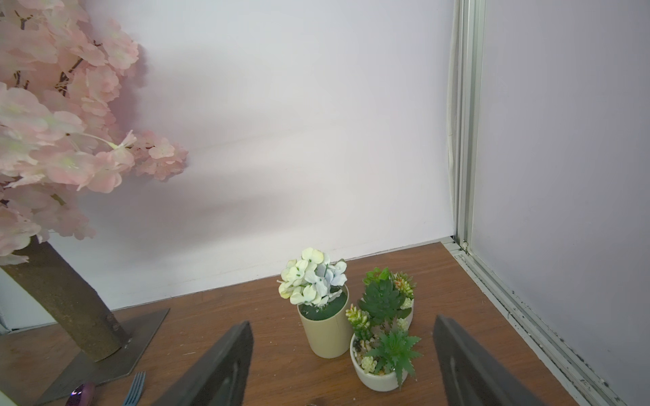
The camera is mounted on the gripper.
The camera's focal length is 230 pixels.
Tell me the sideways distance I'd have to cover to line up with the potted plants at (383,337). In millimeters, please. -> Approximately 62 millimeters to the right.
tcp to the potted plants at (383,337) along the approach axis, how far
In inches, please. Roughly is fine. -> About 5 inches.
